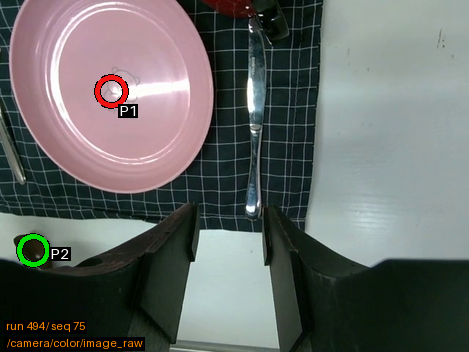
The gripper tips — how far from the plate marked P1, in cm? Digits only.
20.6
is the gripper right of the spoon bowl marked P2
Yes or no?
Yes.
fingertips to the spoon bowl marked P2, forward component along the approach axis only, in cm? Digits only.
7.1
